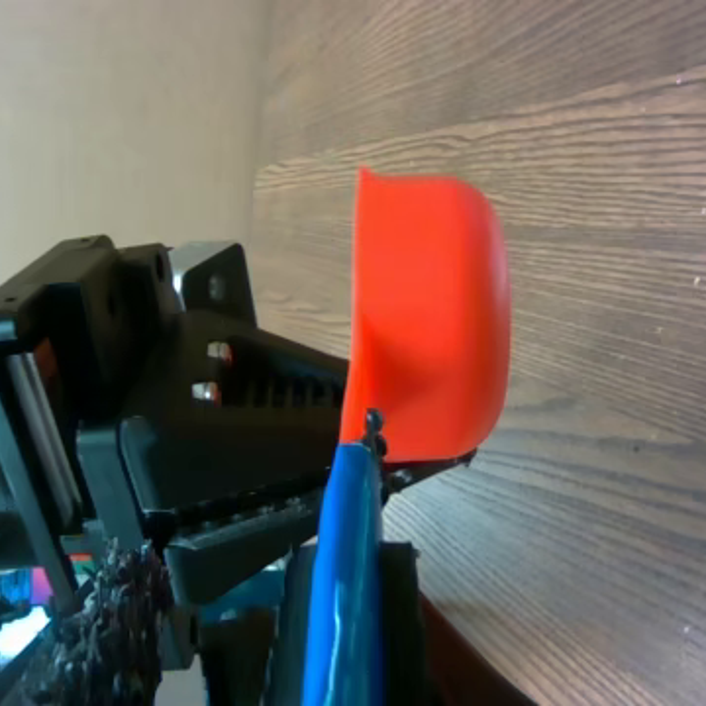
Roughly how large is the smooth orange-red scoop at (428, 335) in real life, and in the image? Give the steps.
Actual span ≈ 5.7 cm
Endpoints: (421, 460), (439, 178)
Span in pixels = √((439 − 421)² + (460 − 178)²) = 283 px
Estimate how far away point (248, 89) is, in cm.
88.5
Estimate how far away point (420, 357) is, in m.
0.12
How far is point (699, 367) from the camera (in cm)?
27.9
